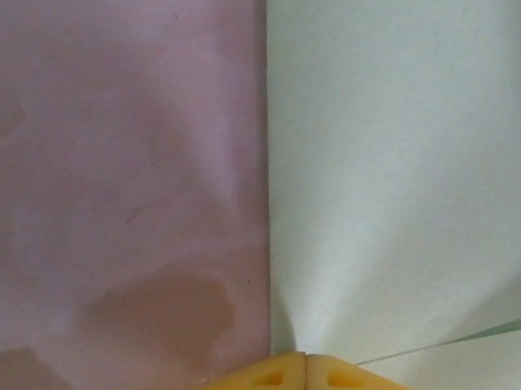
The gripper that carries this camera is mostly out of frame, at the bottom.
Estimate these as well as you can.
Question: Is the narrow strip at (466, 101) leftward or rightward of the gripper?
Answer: Right

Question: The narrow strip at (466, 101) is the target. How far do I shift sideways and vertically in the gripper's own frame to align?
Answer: 0.030 m to the right and 0.046 m up

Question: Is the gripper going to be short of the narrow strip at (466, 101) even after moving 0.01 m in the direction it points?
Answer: Yes

